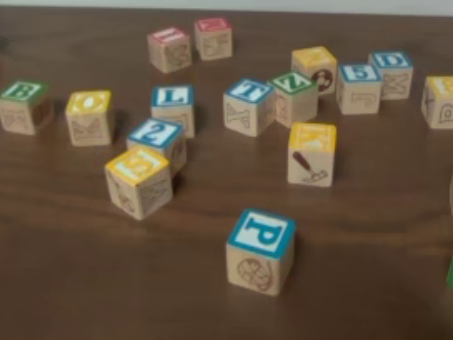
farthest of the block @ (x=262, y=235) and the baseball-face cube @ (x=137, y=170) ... baseball-face cube
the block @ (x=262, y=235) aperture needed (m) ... 0.03
